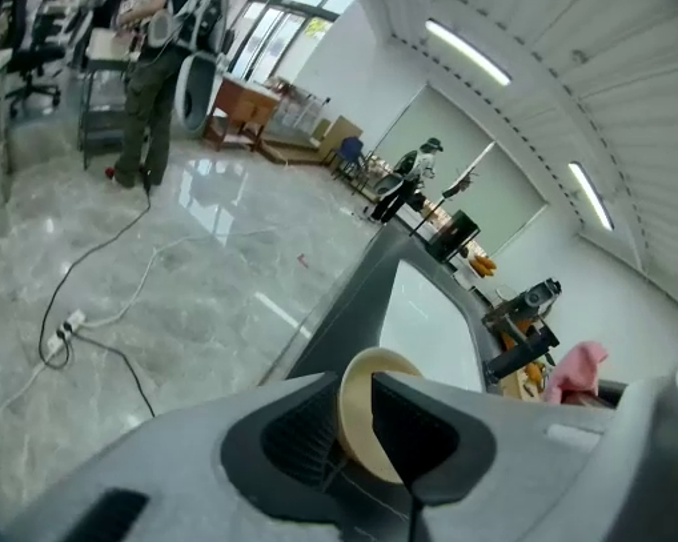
Q: Tell me if the surface at (464, 133) is farther away than the surface at (304, 265). Answer yes or no.
A: yes
Q: Measure the straight-line distance from the surface at (408, 207) to the surface at (309, 117). Tell me briefly.
A: Approximately 2.69 m.
Q: what is distance between the surface at (251, 200) and the surface at (429, 185)
Tell me briefly.
A: Best guess: 3.41 m.
Q: What is the true 3D distance from the surface at (304, 265) to the surface at (398, 298)? Tell me briefly.
A: It's about 1.15 m.
Q: how far past the surface at (251, 200) is the surface at (408, 207), depth-wise
Tell me briefly.
A: 2.17 m.
